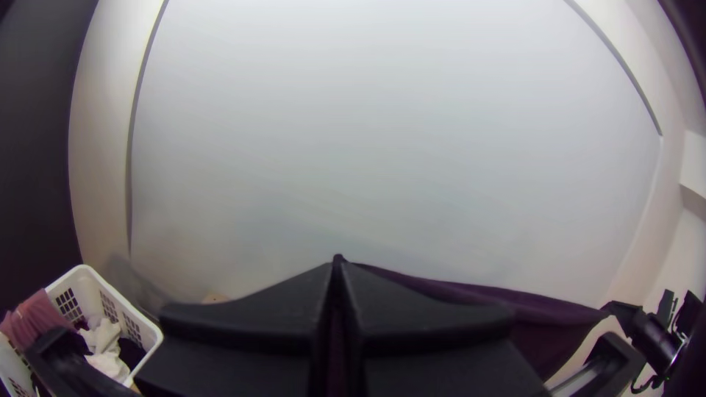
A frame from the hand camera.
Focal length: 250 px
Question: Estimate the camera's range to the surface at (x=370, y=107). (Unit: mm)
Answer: 482 millimeters

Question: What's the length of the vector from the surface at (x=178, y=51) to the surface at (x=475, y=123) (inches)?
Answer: 29.4 inches

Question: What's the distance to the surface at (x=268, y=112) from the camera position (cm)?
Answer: 50.8 centimeters

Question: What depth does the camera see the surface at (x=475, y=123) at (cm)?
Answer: 45.8 centimeters

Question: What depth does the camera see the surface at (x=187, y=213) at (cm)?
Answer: 60.5 centimeters

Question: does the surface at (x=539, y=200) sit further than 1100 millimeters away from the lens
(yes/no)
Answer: no

